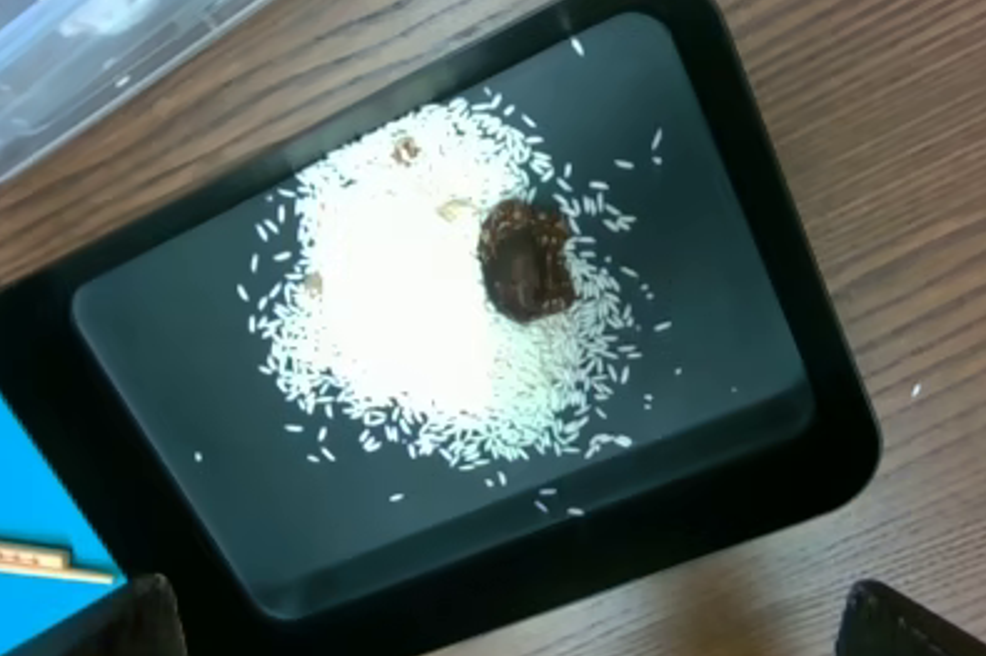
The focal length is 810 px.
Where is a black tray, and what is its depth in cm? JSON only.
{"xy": [330, 579], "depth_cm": 34.5}
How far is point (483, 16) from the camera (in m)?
0.273
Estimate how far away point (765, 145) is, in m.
0.258
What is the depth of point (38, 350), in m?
0.301
